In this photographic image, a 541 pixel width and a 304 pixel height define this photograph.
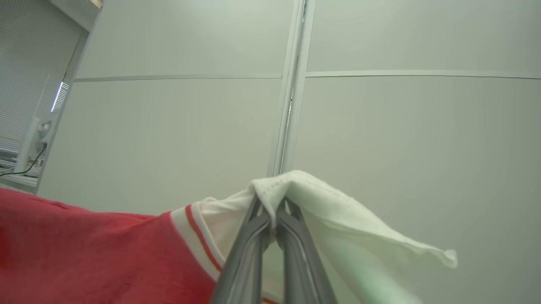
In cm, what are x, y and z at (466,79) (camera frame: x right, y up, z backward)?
(52.2, 23.5, -52.4)

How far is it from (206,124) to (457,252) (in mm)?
789

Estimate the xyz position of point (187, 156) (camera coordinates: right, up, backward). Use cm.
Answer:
(-28.4, 4.0, -72.6)

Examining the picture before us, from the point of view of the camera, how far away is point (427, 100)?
0.540m

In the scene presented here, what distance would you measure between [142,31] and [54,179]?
75.2 centimetres

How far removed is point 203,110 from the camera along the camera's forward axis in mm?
750

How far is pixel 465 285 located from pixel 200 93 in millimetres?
943

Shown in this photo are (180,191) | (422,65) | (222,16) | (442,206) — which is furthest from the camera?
(222,16)

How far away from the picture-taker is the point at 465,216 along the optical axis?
46.4 centimetres

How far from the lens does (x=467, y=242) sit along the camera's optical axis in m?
0.455

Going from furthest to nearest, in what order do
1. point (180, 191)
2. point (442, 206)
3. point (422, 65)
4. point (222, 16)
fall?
1. point (222, 16)
2. point (180, 191)
3. point (422, 65)
4. point (442, 206)

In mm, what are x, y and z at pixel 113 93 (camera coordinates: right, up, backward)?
(-678, 326, -891)

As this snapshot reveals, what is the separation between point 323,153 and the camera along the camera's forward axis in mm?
592

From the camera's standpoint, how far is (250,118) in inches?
27.17

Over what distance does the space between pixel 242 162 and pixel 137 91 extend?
0.591 metres

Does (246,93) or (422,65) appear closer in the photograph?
(422,65)

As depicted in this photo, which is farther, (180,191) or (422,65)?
(180,191)

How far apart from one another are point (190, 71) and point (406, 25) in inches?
29.21

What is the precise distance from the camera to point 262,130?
2.193 ft

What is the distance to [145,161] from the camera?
0.771 metres

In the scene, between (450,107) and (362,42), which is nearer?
(450,107)

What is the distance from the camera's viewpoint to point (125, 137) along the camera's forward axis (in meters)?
0.825

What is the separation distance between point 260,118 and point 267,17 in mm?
388
